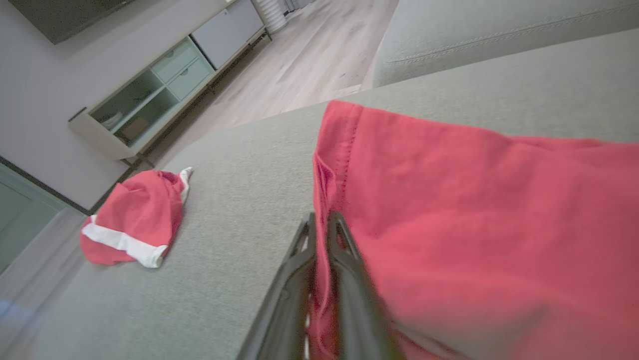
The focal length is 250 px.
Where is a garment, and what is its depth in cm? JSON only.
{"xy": [127, 234], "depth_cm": 31.1}
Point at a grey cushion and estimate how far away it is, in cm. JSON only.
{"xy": [445, 35], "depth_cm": 38.0}
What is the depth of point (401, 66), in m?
0.421
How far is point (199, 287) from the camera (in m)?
0.213
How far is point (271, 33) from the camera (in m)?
2.830
